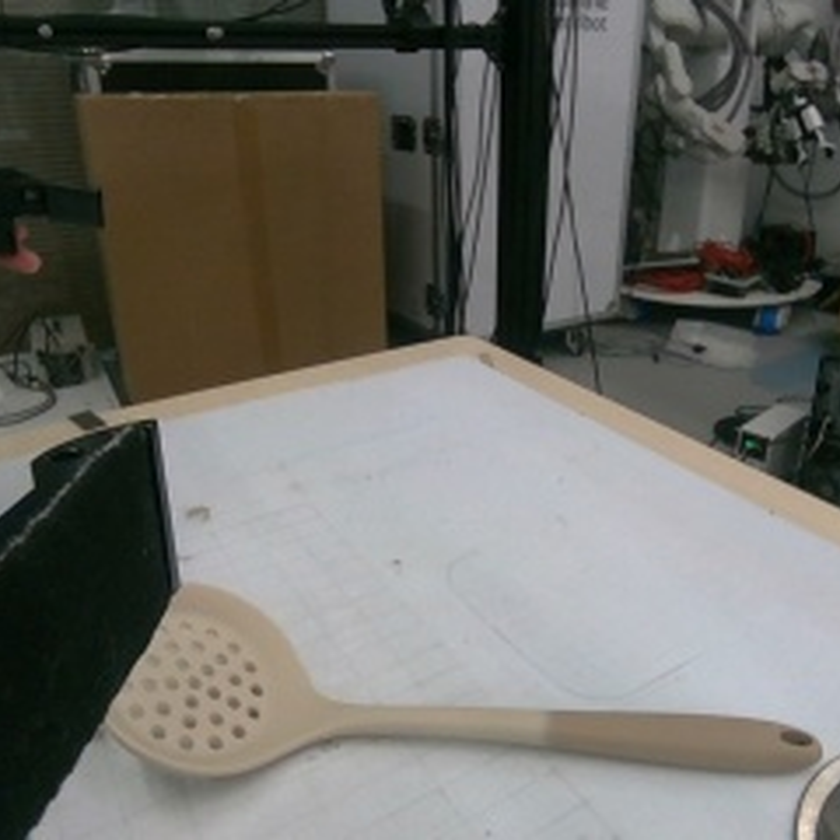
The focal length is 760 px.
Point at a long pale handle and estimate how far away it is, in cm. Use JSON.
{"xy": [712, 743], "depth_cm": 33.2}
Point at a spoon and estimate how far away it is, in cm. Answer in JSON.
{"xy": [222, 708], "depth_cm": 34.9}
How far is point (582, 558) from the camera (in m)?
0.480
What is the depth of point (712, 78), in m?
2.879
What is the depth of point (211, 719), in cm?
34.8
